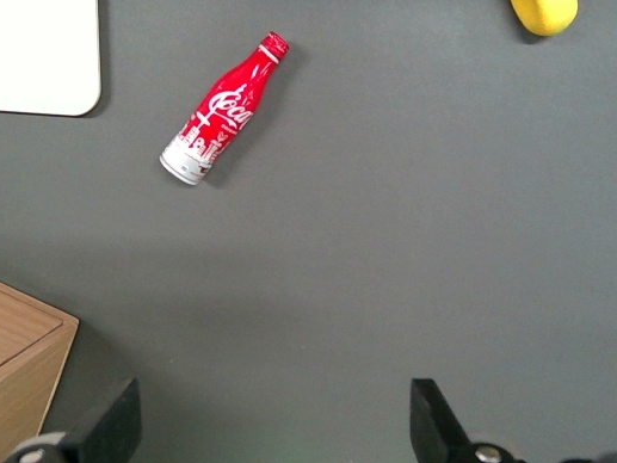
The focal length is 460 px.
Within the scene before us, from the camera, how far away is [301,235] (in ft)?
1.823

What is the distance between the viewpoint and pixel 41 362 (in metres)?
0.540

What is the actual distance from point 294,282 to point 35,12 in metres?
0.435

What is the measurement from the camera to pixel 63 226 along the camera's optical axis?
1.881 feet

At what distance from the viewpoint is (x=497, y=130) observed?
51.2 cm

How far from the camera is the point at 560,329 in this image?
1.842 ft

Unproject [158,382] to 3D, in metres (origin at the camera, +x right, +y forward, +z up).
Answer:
(-0.203, 0.616, -0.204)

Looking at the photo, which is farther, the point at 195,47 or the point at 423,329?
the point at 423,329

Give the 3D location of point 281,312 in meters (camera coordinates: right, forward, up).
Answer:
(-0.035, 0.580, -0.102)

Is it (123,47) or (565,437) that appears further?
(565,437)

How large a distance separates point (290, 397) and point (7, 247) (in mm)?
418

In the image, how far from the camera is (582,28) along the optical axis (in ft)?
1.574

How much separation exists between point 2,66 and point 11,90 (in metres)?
0.028

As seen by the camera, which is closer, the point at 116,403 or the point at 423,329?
the point at 116,403

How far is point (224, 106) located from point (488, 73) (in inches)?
11.26

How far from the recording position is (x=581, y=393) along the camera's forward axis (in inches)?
22.81

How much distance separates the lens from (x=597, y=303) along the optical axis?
0.551 meters
